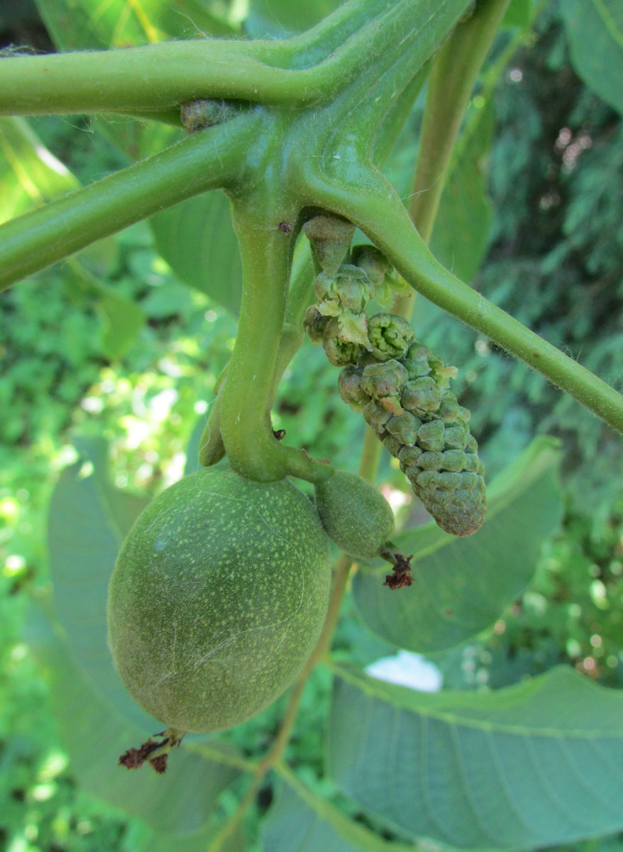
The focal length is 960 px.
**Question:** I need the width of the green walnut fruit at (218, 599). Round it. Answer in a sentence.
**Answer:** That'd be about 1 in.

